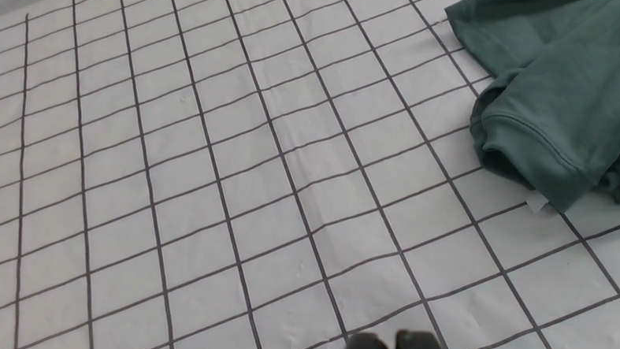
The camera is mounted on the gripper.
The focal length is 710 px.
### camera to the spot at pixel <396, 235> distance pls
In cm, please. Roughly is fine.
Approximately 42 centimeters.

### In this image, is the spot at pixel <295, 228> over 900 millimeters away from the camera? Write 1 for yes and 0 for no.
0

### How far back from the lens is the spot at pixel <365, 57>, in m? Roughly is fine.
Approximately 0.55 meters.

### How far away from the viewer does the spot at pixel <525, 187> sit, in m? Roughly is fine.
Approximately 0.42 meters.

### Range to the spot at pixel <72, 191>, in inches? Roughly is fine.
Approximately 21 inches.

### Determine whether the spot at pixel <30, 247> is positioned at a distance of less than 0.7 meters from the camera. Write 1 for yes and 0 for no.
1

